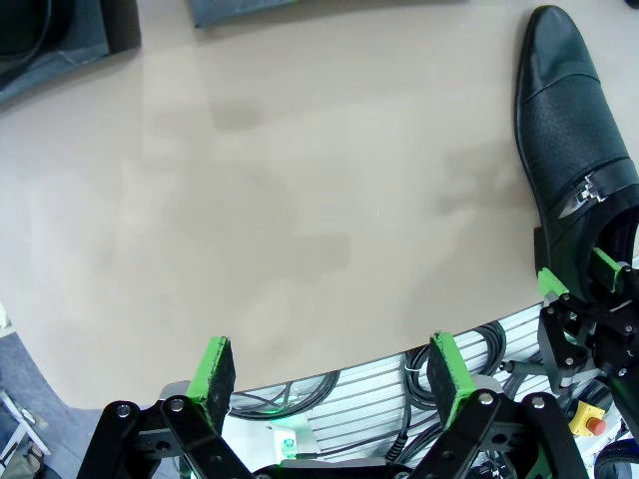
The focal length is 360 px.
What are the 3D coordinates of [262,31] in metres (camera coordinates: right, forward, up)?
(-0.040, 0.225, 0.150)

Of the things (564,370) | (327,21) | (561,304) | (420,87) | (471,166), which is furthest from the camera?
(471,166)

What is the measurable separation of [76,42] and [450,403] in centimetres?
25.9

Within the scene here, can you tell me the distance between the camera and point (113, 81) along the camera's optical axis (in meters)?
0.222

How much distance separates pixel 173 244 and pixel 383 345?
207mm

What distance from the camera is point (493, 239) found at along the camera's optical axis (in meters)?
0.301

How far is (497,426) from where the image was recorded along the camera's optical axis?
0.281 feet

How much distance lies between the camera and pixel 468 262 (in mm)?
306

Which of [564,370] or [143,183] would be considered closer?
[564,370]

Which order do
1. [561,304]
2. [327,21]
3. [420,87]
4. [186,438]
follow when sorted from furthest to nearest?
[420,87] > [327,21] > [561,304] > [186,438]

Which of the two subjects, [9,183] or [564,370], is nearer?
[564,370]

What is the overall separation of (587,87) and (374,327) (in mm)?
285

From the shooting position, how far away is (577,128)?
0.223 metres

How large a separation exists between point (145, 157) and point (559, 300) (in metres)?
0.317

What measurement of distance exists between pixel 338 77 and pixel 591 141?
206 millimetres

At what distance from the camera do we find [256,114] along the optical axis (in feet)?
0.806

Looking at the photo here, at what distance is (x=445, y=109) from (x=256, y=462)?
19.61 inches

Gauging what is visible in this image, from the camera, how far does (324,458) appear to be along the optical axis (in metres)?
0.562

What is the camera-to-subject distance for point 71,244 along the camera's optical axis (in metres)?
0.259

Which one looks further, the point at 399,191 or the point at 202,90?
the point at 399,191

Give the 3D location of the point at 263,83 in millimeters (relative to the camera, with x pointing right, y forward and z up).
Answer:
(-40, 239, 113)

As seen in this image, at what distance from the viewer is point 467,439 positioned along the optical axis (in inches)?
2.99

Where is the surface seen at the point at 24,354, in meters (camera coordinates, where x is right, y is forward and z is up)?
(-1.414, 1.253, -0.541)
